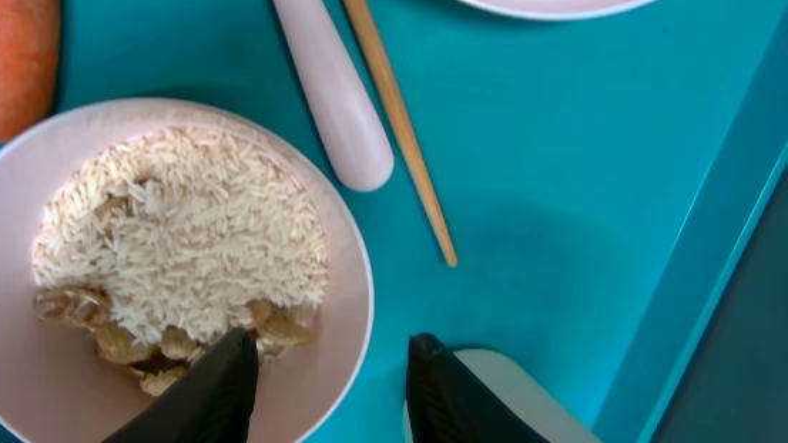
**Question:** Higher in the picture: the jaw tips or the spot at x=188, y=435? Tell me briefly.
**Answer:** In the picture, the jaw tips appear higher than the spot at x=188, y=435.

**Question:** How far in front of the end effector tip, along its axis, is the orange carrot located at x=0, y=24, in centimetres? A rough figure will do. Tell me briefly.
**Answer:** 7cm along the approach axis.

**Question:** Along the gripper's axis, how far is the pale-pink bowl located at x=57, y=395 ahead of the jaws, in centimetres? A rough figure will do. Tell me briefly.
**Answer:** Still 3cm.

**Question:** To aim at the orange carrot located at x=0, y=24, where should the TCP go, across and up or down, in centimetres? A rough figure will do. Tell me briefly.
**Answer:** You'd go 9cm to the left and 6cm up.

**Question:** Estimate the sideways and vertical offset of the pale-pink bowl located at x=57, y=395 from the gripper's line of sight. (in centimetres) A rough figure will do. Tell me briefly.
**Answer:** You'd go 9cm to the left and 5cm down.

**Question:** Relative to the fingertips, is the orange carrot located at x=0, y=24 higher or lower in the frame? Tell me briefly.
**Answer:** In the frame, the orange carrot located at x=0, y=24 appears higher than the fingertips.

